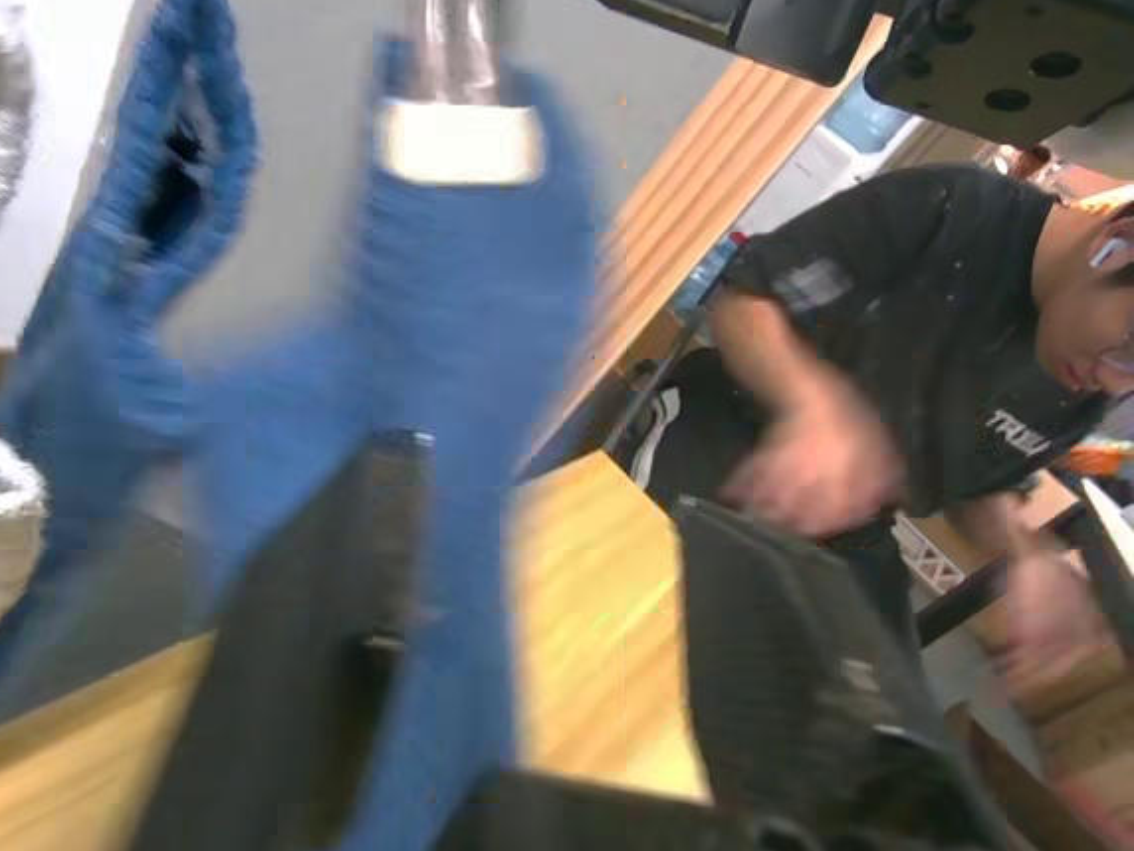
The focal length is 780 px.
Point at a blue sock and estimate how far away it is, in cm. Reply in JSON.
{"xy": [453, 336], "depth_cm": 11.8}
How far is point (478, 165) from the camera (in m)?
0.143
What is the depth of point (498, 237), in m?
0.136
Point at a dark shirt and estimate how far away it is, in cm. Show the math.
Position in the image: (903, 276)
Endpoints: (850, 191), (1059, 453)
Size in pixels = sqrt((1059 - 850)^2 + (453 - 191)^2) = 335 px
True size ≈ 39.2 cm
Distance from the camera = focal length * true size / size in pixels = 780 * 39.2 / 335 = 91.3 cm
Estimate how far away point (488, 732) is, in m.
0.123
